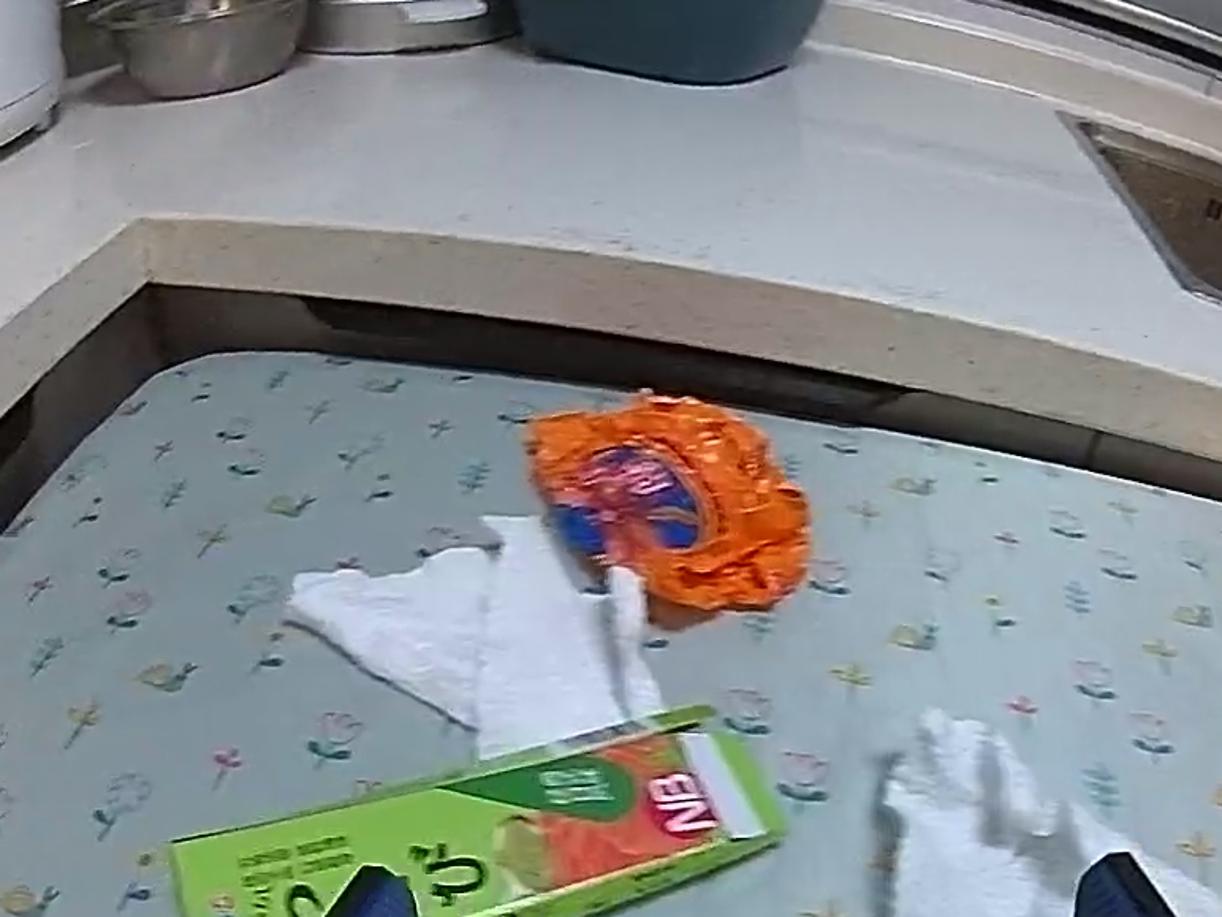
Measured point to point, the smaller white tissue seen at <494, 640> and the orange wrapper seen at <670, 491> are 97 mm apart.
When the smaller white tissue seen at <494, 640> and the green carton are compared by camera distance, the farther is the smaller white tissue.
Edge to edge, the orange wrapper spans 98 mm.
